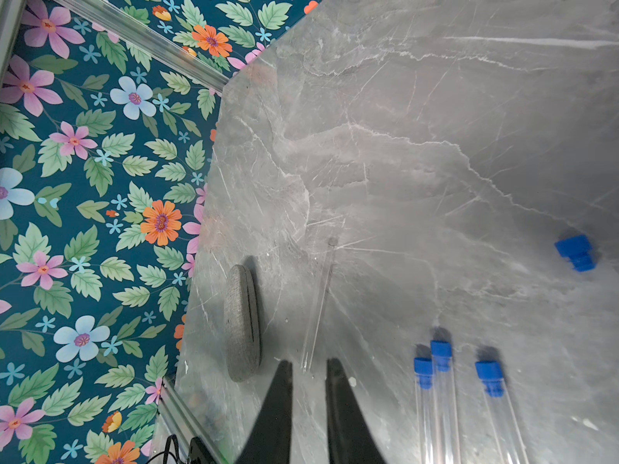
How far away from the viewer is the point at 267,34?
538 millimetres

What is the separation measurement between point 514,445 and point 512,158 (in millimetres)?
196

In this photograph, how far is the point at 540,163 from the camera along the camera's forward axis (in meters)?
0.199

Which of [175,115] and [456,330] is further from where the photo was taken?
[175,115]

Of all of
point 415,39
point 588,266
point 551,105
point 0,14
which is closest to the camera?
point 588,266

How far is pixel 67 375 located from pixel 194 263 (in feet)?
1.056

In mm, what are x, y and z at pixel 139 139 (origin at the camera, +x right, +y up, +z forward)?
(-412, 209, 608)

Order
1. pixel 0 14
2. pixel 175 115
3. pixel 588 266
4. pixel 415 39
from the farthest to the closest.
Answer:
1. pixel 175 115
2. pixel 0 14
3. pixel 415 39
4. pixel 588 266

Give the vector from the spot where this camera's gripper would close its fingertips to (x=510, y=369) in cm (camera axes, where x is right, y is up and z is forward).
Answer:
(14.7, -4.4, 9.7)

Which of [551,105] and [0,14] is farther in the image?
[0,14]

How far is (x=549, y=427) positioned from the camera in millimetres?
176

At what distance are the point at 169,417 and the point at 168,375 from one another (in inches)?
4.36

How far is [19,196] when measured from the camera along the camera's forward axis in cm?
47.4

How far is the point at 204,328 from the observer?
0.540 m

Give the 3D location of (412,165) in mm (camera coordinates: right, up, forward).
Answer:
(106, 64, 271)

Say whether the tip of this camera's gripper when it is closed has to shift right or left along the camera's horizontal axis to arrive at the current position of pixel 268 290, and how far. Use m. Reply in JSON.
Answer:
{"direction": "left", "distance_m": 0.062}

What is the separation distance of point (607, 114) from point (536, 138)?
37 mm

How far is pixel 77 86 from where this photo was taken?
52.3 centimetres

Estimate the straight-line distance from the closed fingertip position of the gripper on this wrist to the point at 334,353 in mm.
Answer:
224

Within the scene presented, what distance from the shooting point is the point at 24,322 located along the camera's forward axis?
490 millimetres

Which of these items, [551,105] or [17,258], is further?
[17,258]

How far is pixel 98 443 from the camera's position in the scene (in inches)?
22.56

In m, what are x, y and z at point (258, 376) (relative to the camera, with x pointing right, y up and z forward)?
(-0.077, -0.203, 0.392)

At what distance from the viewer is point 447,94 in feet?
0.843

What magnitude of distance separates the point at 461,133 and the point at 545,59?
0.234ft

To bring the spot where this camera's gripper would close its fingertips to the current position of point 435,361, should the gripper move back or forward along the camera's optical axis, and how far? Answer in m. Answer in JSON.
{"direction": "forward", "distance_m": 0.122}

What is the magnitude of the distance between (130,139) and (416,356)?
2.308ft
